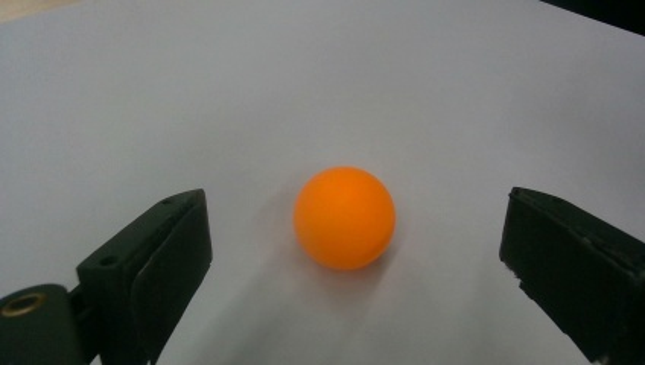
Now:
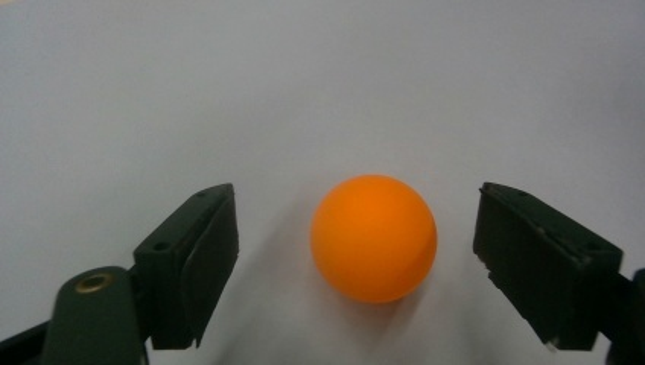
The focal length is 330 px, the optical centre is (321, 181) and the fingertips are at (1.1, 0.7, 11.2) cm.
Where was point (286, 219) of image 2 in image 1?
[273, 208]
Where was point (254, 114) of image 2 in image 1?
[246, 118]
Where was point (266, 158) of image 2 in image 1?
[256, 156]
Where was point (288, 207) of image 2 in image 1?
[274, 198]
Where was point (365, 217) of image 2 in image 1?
[337, 202]
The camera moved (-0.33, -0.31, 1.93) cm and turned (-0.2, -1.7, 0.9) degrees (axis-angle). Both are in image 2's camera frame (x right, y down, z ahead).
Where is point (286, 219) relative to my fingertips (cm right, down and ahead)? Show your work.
Match in image 1: (273, 208)
Lens distortion: small
Corrected for the turn = (273, 208) rotated by (0.2, 1.7, -0.9) degrees = (283, 207)
Shift in y = 207 - 219 = -12 px
Pixels from centre = 207 - 181 = 26 px
Depth = (focal length * move down - pixels from centre * move ahead) / shift = (330 * (-0.31) - 26 * 1.93) / (-12) = (-102.3 - 50.18) / (-12) = -152.48 / (-12) = 12.7 cm
Right of the camera = (x - centre x) * depth / focal length = (286 - 321) * 12.7 / 330 = -1.3 cm
Down from the camera = (y - centre y) * depth / focal length = (219 - 181) * 12.7 / 330 = 1.5 cm
Offset = (right, down, depth) - fingertips = (-1.3, 1.5, 12.7) - (1.1, 0.7, 11.2) = (-2.4, 0.8, 1.5) cm
Between the fingers? maybe
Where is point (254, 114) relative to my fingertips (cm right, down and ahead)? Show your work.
Match in image 1: (246, 118)
Lens distortion: small
Corrected for the turn = (246, 118) rotated by (0.2, 1.7, -0.9) degrees = (255, 118)
Shift in y = 118 - 114 = 4 px, too small to triangulate
Depth by eye ≈ 16.1 cm
Right of the camera = (x - centre x) * depth / focal length = (254 - 321) * 16.1 / 330 = -3.3 cm
Down from the camera = (y - centre y) * depth / focal length = (114 - 181) * 16.1 / 330 = -3.3 cm
Offset = (right, down, depth) - fingertips = (-3.3, -3.3, 16.1) - (1.1, 0.7, 11.2) = (-4.4, -4.0, 4.9) cm
Between the fingers? no
